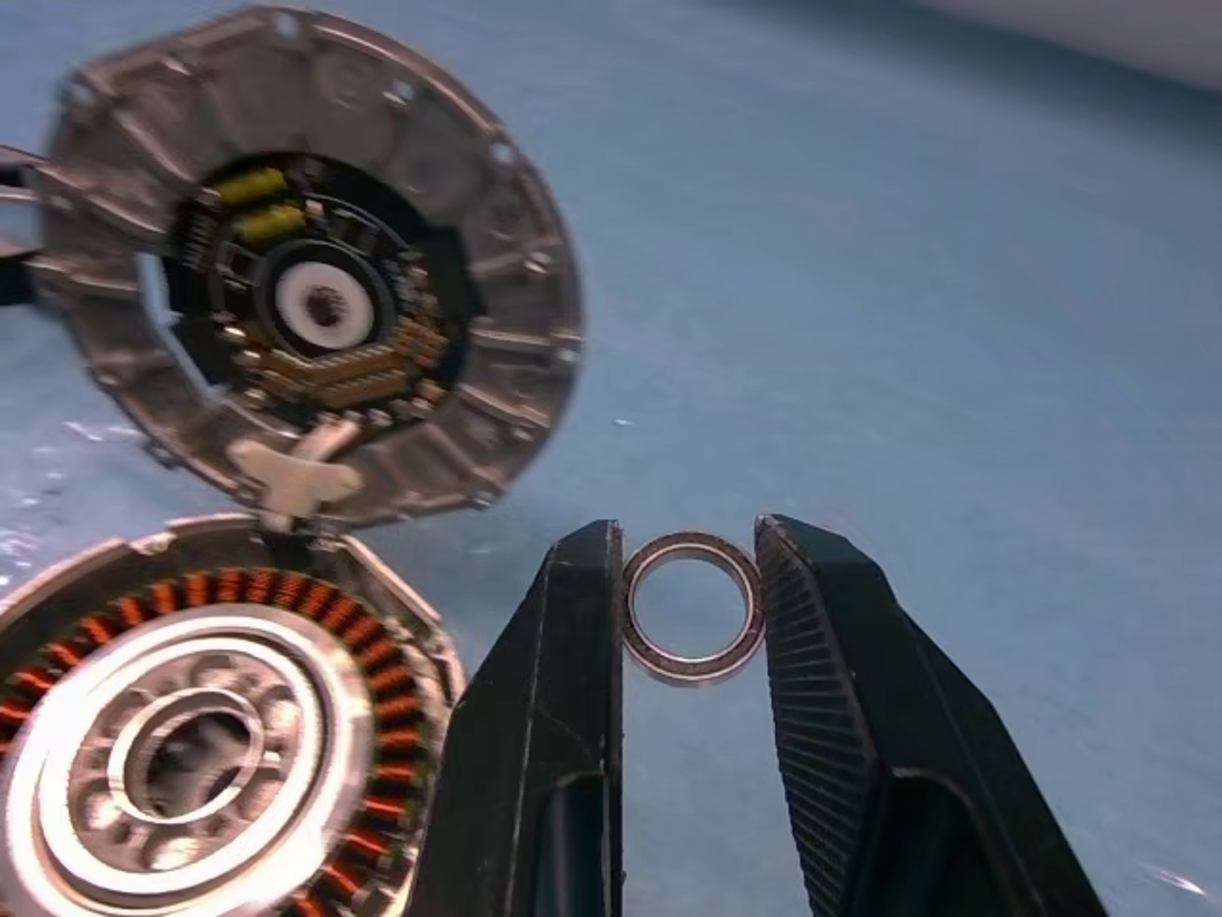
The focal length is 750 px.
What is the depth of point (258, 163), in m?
0.12
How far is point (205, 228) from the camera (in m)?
0.12
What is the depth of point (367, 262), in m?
0.13
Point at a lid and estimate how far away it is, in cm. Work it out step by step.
Pixel: (308, 266)
Endpoints: (52, 139), (568, 397)
Size in the image = √((568 - 52)² + (397 - 139)²) = 577 px
True size ≈ 9.0 cm
Distance from the camera = focal length · true size / size in the image = 750 · 9.0 / 577 = 11.7 cm
